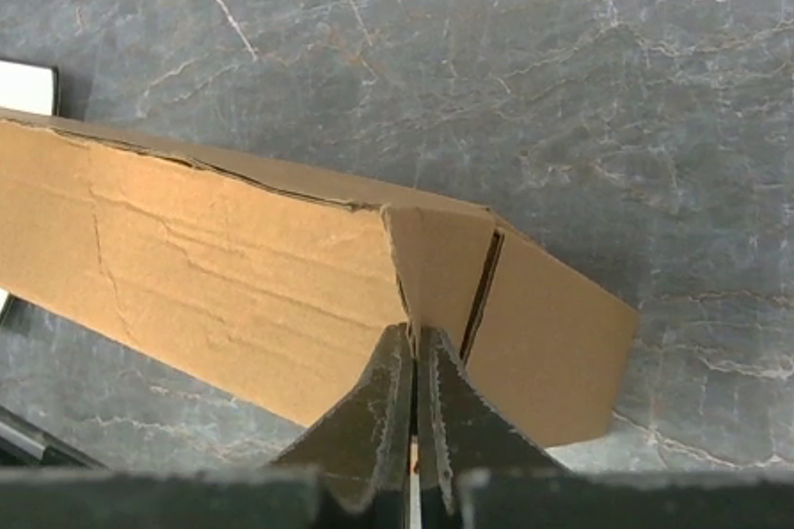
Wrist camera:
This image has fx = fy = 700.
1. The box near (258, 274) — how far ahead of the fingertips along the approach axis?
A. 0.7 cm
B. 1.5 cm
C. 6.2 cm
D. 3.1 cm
D
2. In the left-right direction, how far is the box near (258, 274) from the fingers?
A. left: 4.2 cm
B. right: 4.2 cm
A
